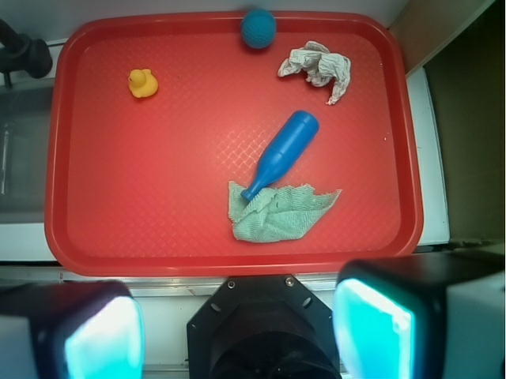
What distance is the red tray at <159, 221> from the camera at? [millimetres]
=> 282 millimetres.
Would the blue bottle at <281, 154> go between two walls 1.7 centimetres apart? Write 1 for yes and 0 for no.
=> 0
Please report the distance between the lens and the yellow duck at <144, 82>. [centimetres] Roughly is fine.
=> 28 centimetres.
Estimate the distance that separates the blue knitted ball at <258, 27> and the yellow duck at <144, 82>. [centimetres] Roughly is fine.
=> 14 centimetres.
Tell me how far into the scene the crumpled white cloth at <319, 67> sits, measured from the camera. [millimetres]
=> 266 millimetres.
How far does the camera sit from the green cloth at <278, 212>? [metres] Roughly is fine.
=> 0.26 metres.
